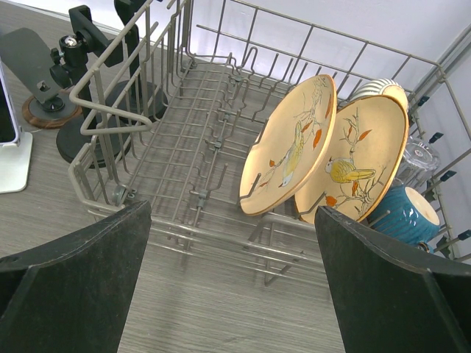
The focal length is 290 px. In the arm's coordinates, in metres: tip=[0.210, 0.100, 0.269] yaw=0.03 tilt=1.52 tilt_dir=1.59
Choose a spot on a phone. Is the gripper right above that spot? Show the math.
Phone: pixel (9, 125)
Going straight down, the gripper lands at: (194, 313)
Gap right in the image: about -0.259 m
Gap up in the image: about 0.194 m
Image right, in the arm's axes = (cos(yaw), sin(yaw)) = (cos(0.03), sin(0.03)) = (1.000, 0.030)
Image up, in the arm's axes = (-sin(yaw), cos(yaw)) = (-0.030, 1.000)
Move = gap right * image right + gap up * image up = -0.259 * (1.000, 0.030) + 0.194 * (-0.030, 1.000) = (-0.265, 0.186) m
Goal = tip + move = (0.210, 0.100) + (-0.265, 0.186) = (-0.055, 0.286) m
Length of the move = sqrt((-0.265)^2 + 0.186^2) = 0.324 m
Lined up (within 0.02 m)? 0.324 >= 0.02, so no
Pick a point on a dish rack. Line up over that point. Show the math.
Dish rack: pixel (182, 165)
Going straight down, the gripper lands at: (194, 313)
Gap right in the image: about -0.039 m
Gap up in the image: about 0.222 m
Image right, in the arm's axes = (cos(yaw), sin(yaw)) = (cos(0.03), sin(0.03)) = (1.000, 0.030)
Image up, in the arm's axes = (-sin(yaw), cos(yaw)) = (-0.030, 1.000)
Move = gap right * image right + gap up * image up = -0.039 * (1.000, 0.030) + 0.222 * (-0.030, 1.000) = (-0.046, 0.221) m
Goal = tip + move = (0.210, 0.100) + (-0.046, 0.221) = (0.164, 0.321) m
Length of the move = sqrt((-0.046)^2 + 0.221^2) = 0.226 m
Lined up already (within 0.02 m)? 0.226 >= 0.02, so no
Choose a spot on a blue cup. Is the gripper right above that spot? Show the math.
Blue cup: pixel (413, 220)
Going straight down, the gripper lands at: (194, 313)
Gap right in the image: about 0.259 m
Gap up in the image: about 0.095 m
Image right, in the arm's axes = (cos(yaw), sin(yaw)) = (cos(0.03), sin(0.03)) = (1.000, 0.030)
Image up, in the arm's axes = (-sin(yaw), cos(yaw)) = (-0.030, 1.000)
Move = gap right * image right + gap up * image up = 0.259 * (1.000, 0.030) + 0.095 * (-0.030, 1.000) = (0.256, 0.103) m
Goal = tip + move = (0.210, 0.100) + (0.256, 0.103) = (0.466, 0.203) m
Length of the move = sqrt(0.256^2 + 0.103^2) = 0.276 m
Lined up (within 0.02 m)? 0.276 >= 0.02, so no
